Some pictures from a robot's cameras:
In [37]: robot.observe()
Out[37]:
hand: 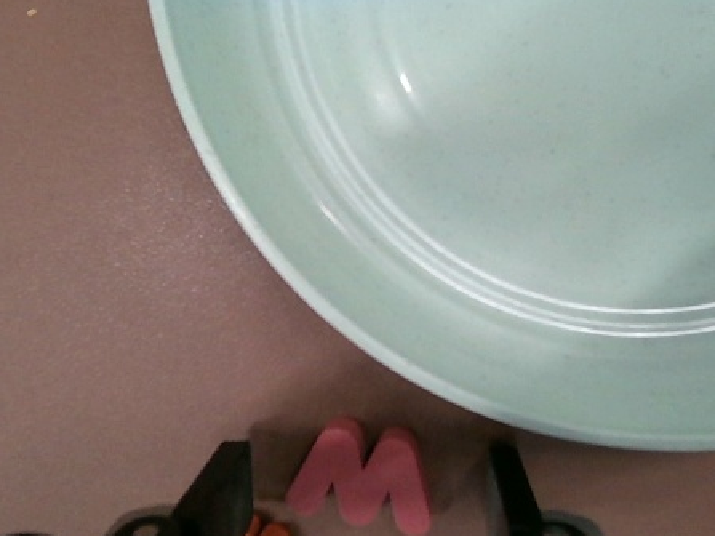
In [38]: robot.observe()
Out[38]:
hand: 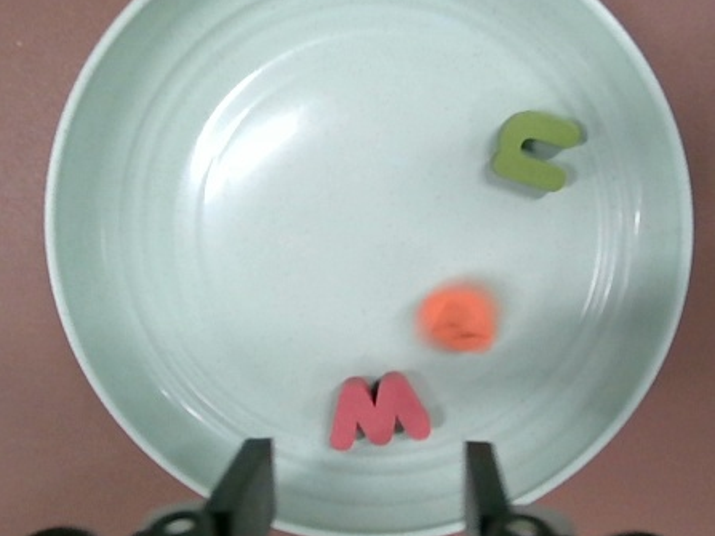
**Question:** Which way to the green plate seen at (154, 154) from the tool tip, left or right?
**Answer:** left

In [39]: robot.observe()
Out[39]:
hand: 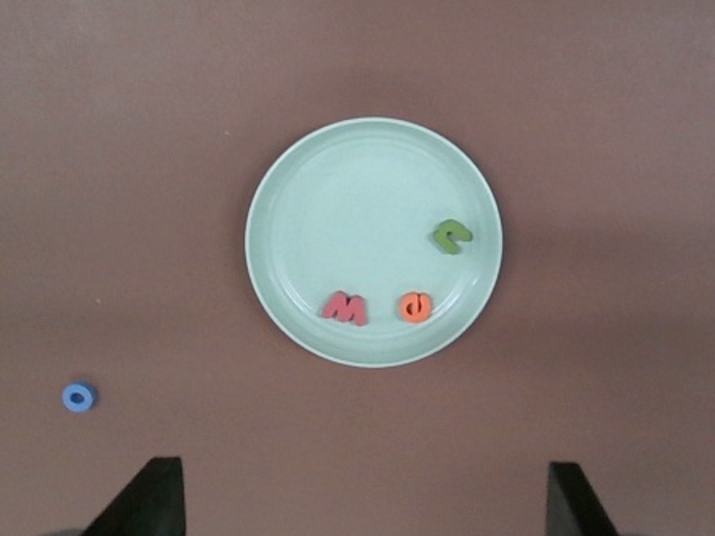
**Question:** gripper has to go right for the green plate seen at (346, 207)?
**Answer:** no

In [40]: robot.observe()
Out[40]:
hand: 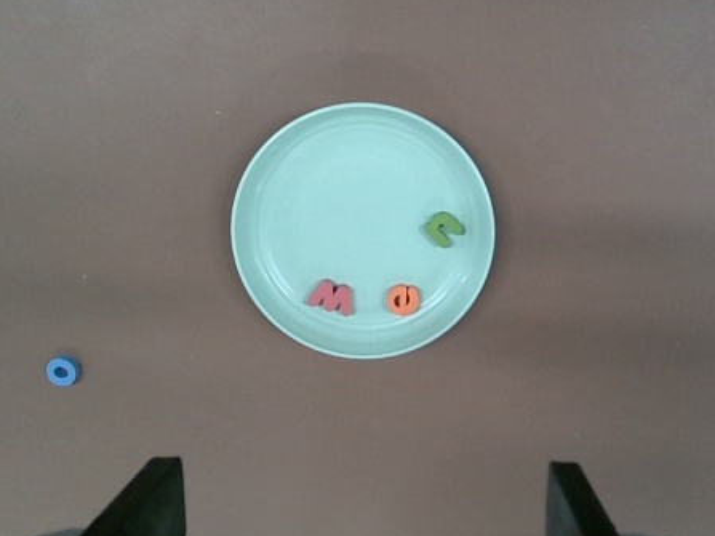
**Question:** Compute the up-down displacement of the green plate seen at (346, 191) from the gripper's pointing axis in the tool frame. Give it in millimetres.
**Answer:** 68 mm up

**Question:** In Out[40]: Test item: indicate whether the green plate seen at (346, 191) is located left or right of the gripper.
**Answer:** left

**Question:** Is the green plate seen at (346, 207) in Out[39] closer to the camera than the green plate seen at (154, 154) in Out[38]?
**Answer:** no

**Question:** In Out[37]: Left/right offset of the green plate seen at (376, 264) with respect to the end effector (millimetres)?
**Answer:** 3 mm to the right

